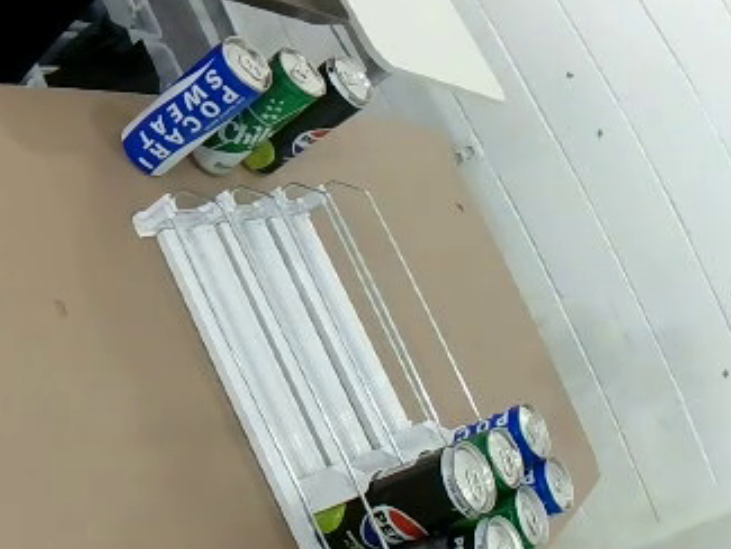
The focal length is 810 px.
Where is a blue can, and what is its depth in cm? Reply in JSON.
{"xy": [230, 75], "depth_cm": 59.9}
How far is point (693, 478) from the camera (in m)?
1.930
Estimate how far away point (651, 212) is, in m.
1.908
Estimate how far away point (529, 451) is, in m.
0.665
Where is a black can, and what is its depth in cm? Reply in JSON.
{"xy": [345, 77], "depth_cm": 71.0}
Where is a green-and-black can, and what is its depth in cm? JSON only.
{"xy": [295, 88], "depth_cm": 65.1}
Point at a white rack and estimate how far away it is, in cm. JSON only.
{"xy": [327, 415], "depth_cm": 70.0}
